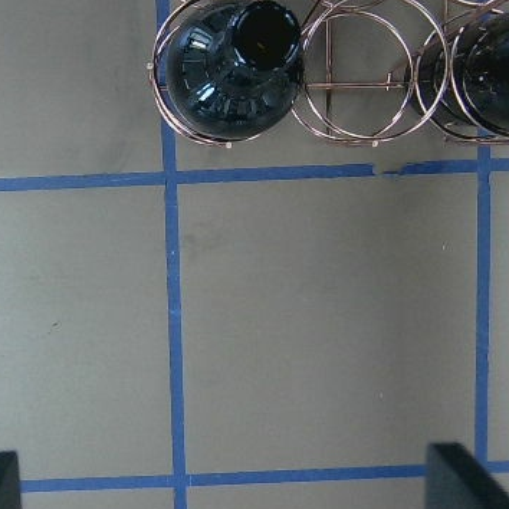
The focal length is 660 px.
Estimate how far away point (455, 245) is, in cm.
50.7
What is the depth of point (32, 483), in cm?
52.5
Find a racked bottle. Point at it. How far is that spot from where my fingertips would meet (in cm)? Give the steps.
Where the fingertips would meet: pixel (219, 462), depth ≈ 16.0 cm
Racked bottle: pixel (233, 65), depth ≈ 25.0 cm
Forward = object depth − fingertip depth = 25.0 − 16.0 = 9.0 cm
Right of the fingertips ≈ 1.2 cm
Down from the fingertips ≈ -11.6 cm
Distance = √(forward² + right² + down²) = √(9.0² + 1.2² + (-11.6)²) = 14.7 cm
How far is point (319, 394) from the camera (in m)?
0.518
